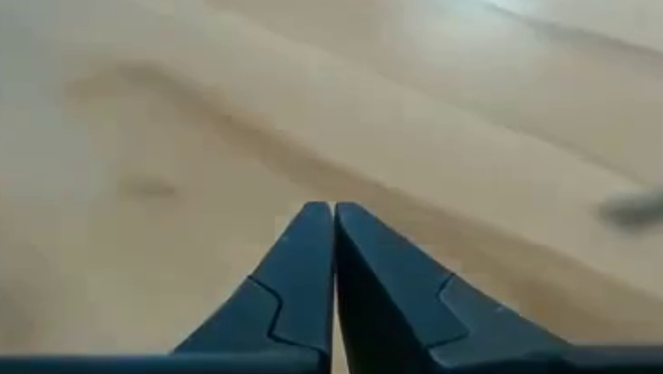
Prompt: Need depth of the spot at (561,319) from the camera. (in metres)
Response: 0.168 m

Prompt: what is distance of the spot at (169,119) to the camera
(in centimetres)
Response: 25.3 cm

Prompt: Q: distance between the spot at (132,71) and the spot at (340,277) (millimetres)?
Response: 225 mm

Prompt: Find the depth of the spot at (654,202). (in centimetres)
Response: 18.4 cm

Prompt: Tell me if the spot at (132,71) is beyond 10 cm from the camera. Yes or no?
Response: yes

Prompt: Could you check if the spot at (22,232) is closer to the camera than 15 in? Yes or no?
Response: yes

